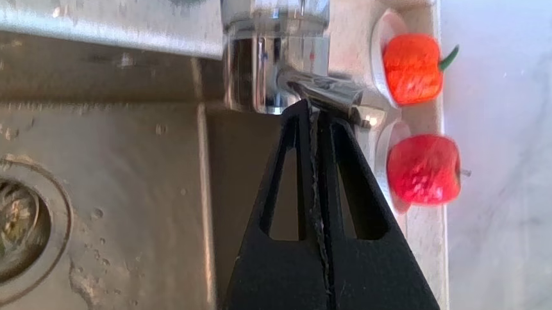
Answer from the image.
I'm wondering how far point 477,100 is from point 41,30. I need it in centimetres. 45.2 centimetres
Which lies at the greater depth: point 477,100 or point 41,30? point 477,100
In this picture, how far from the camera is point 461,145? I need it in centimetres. 48.3 centimetres
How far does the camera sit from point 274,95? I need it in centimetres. 16.3 centimetres
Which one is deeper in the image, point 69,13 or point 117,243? point 117,243
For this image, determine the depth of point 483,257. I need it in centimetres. 48.2 centimetres
